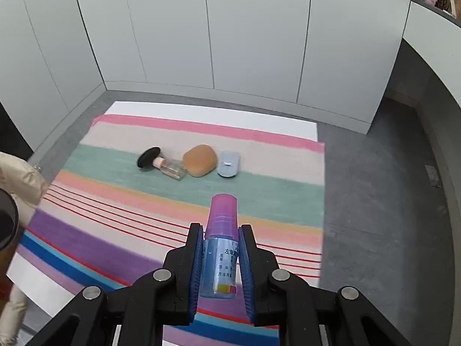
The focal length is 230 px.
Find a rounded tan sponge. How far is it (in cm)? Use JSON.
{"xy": [200, 160], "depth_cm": 41.4}
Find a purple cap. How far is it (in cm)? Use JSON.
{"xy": [223, 207], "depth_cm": 12.2}
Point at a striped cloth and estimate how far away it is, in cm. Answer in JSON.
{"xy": [107, 222], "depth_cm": 36.2}
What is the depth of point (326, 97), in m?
1.03
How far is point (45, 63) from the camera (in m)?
0.97
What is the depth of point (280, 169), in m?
0.41
